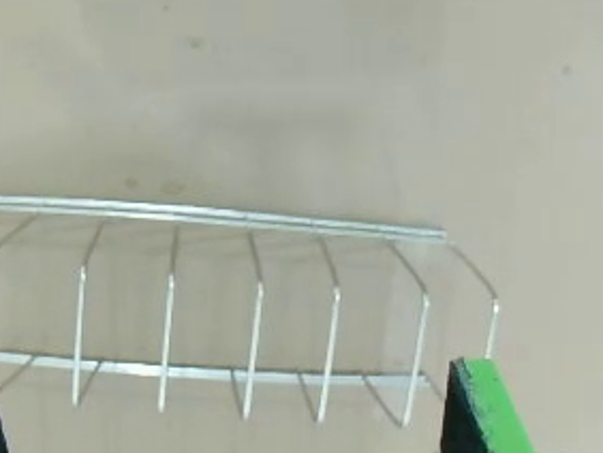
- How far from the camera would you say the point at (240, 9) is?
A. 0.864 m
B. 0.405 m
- B
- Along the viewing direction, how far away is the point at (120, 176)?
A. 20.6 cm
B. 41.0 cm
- B
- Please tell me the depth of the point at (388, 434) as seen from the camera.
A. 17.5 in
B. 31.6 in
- A
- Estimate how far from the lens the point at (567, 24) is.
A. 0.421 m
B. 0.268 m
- A
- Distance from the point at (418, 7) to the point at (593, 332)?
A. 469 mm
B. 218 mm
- B
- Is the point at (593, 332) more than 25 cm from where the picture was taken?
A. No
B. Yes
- B
